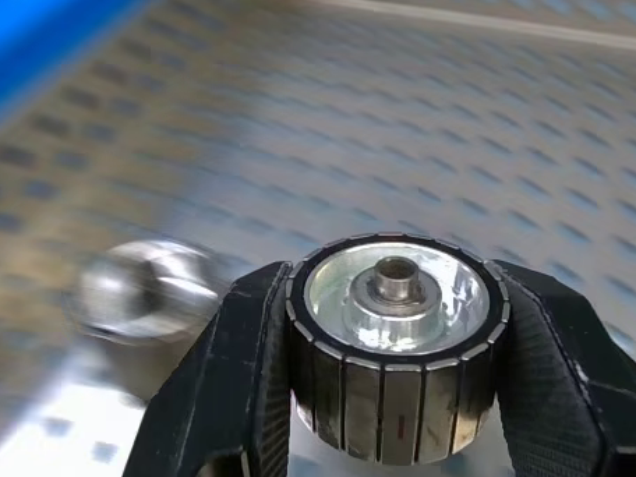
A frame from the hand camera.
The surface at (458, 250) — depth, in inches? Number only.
3.7
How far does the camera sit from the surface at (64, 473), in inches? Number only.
5.3
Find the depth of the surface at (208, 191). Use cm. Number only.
19.3
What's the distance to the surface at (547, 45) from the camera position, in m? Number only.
0.228
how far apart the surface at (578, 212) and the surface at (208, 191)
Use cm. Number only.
12.3
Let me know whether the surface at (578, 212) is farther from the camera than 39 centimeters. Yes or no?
no
